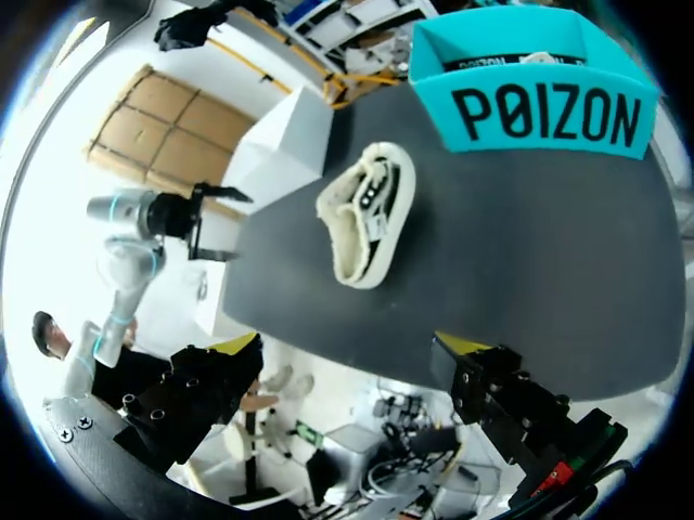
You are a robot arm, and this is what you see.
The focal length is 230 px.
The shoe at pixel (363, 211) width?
I'd say 0.146 m.
